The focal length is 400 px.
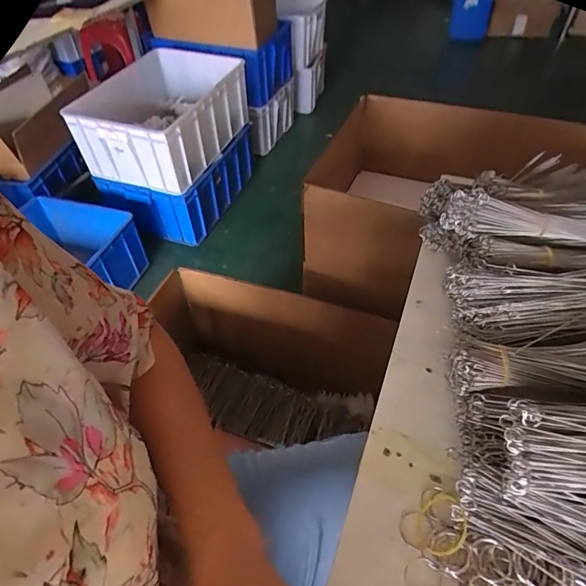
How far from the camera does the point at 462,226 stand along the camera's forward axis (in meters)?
0.412

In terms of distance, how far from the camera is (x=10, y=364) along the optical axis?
0.608 feet

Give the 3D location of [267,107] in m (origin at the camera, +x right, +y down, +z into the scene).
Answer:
(-0.113, -0.831, 1.810)

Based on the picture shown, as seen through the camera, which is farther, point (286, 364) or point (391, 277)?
point (286, 364)

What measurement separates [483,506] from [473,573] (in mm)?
42

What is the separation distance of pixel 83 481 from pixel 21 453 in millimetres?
31

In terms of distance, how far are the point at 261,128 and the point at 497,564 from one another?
1901 millimetres

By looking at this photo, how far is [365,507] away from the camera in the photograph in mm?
309

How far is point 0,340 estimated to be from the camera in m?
0.184

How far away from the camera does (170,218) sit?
148.8 cm

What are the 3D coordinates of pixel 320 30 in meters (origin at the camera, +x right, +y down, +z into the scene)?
(0.136, -1.307, 2.012)

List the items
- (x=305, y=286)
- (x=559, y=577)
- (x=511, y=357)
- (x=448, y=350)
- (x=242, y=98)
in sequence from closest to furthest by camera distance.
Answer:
(x=559, y=577)
(x=511, y=357)
(x=448, y=350)
(x=305, y=286)
(x=242, y=98)

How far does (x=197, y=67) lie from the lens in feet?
5.225

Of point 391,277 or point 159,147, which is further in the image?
point 159,147

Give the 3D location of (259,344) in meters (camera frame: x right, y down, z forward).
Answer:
(-0.084, 0.128, 1.011)

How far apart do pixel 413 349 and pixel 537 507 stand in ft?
0.543

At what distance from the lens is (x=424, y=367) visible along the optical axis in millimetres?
388

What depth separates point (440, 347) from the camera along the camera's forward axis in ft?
1.290

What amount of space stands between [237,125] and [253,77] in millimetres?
223

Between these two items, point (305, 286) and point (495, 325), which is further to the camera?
point (305, 286)

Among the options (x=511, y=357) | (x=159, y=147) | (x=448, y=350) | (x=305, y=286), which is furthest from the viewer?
(x=159, y=147)

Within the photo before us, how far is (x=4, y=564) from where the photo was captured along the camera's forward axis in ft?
0.488

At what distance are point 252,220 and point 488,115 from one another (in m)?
0.936
